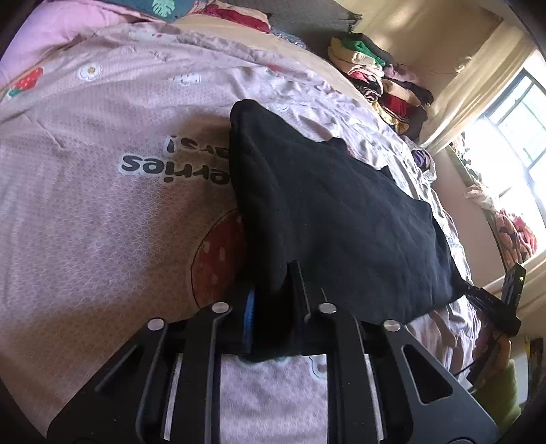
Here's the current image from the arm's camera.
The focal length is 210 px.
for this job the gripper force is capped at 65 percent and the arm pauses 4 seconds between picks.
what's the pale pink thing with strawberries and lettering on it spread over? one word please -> bed
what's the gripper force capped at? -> the gripper force is capped at 65 percent.
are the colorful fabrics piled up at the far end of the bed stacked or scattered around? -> stacked in a pile
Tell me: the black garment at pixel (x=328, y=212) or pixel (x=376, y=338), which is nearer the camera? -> pixel (x=376, y=338)
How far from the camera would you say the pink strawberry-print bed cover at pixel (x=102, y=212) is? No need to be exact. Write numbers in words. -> four inches
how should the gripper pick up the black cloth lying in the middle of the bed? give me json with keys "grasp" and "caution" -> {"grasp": "pinch a raised fold or edge of the cloth", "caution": "lift slowly and don't grab the bed cover underneath"}
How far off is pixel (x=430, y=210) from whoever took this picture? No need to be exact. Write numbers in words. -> thirteen inches
